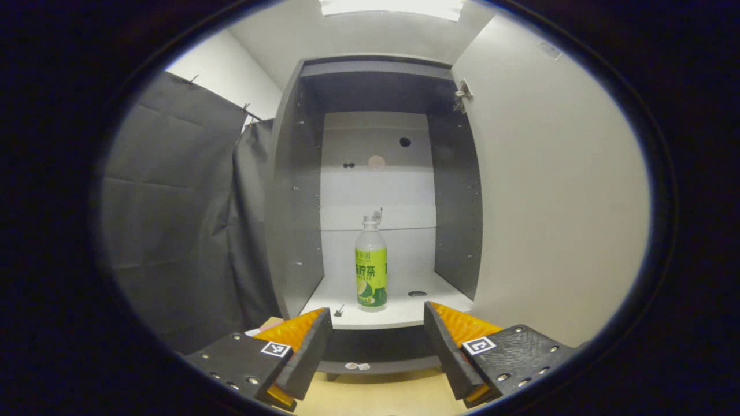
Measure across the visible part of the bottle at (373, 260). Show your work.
Actual size: about 6.3 cm
Edges: (355, 261), (387, 260)
Size in pixels = sqrt((387 - 355)^2 + (261 - 260)^2) = 32 px
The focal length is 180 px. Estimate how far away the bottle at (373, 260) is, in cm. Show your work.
Depth = focal length * actual size / size in pixels = 180 * 6.3 / 32 = 35.4 cm
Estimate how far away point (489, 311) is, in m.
0.241
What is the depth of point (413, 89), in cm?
40.3
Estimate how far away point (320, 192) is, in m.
0.583
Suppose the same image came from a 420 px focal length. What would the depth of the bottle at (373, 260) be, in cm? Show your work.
Depth = focal length * actual size / size in pixels = 420 * 6.3 / 32 = 82.7 cm
